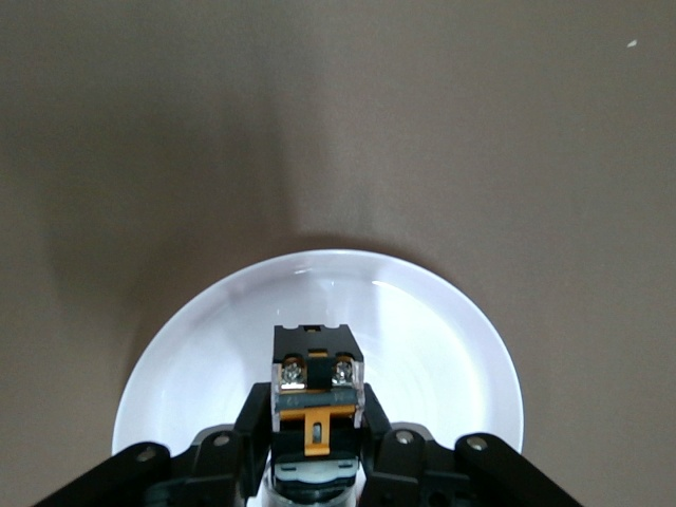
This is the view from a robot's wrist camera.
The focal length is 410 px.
Checking: how far is the point at (201, 27) from my camera right now? No need to be exact.
6 in
Can you see a plate?
Yes
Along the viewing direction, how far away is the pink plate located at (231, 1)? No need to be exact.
No pink plate visible
Roughly how far is the point at (408, 184) from the point at (144, 32) in the actual scene? No need to be exact.
5 in
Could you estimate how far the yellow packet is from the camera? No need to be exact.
Yellow packet not visible
Point to the orange switch, then give the depth in inches.
(315, 392), 5 in
